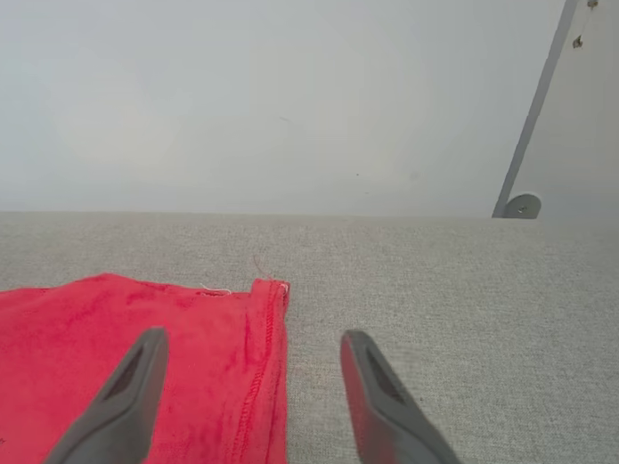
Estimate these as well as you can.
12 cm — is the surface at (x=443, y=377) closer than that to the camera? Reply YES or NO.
NO
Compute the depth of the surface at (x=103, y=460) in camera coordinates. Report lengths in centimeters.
About 6.4 cm
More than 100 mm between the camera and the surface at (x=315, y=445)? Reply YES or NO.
YES
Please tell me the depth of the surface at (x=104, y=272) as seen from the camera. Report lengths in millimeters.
About 294 mm
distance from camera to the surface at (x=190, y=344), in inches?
About 9.2 in
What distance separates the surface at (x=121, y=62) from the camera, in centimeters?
About 47.3 cm
